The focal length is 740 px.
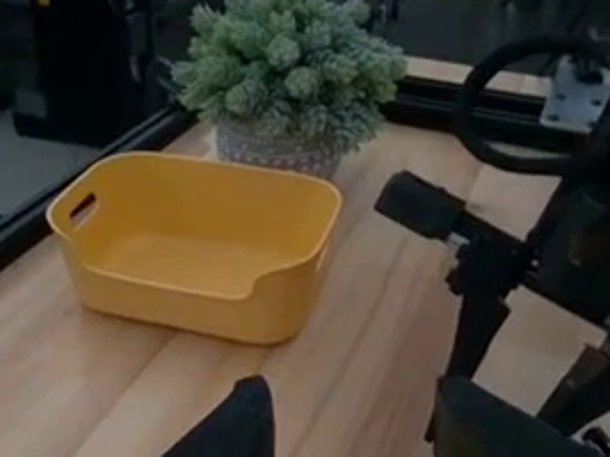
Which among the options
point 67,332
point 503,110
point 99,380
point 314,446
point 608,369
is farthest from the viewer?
point 503,110

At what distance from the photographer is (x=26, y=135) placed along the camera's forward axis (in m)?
2.624

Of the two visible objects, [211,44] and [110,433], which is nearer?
[110,433]

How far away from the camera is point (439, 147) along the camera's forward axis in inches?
24.92

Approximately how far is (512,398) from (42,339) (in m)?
0.254

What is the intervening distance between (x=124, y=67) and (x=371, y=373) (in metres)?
2.208

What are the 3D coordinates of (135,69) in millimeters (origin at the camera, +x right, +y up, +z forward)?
(-558, 518, 2454)

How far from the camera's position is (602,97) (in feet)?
2.198

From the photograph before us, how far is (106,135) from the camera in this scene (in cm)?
254.5

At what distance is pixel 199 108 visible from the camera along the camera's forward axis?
491 millimetres

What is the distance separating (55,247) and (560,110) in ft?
1.411

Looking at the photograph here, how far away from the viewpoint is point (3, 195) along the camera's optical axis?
2.242m

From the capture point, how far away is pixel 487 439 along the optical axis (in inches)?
3.23

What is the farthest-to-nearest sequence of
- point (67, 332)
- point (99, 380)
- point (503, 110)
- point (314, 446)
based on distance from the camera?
point (503, 110), point (67, 332), point (99, 380), point (314, 446)

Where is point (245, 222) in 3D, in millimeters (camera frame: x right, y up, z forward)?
(-38, 3, 465)

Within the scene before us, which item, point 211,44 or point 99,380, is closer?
point 99,380

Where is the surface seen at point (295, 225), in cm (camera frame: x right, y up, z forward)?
(-0.6, 0.1, 45.4)

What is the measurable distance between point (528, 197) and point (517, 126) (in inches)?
3.90

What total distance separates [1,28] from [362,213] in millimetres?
2422

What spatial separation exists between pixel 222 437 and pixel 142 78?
8.321 ft

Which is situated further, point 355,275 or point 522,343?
point 355,275

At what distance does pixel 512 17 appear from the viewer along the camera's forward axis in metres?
3.741

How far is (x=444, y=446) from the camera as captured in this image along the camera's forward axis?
9.5 centimetres
